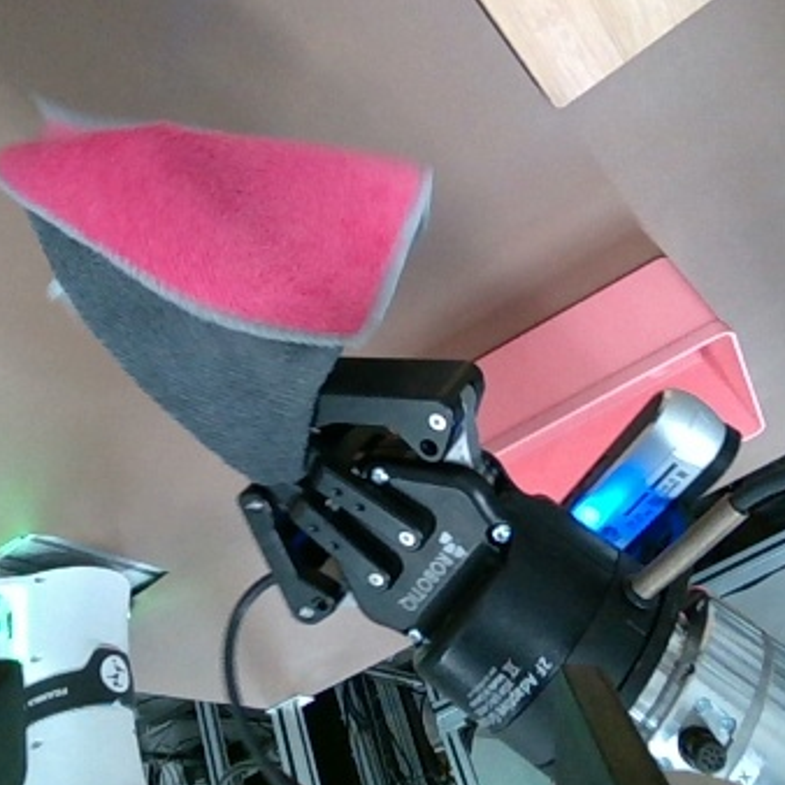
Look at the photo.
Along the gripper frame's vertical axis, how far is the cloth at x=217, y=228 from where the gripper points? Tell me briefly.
Move 3.5in up.

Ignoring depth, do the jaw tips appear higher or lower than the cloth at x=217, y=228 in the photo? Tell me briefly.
The jaw tips are lower in the photo.

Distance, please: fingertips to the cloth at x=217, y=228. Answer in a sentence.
Measured at the fingertips, my distance to the cloth at x=217, y=228 is 8.1in.

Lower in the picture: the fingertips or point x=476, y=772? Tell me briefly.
Point x=476, y=772 is lower in the picture.

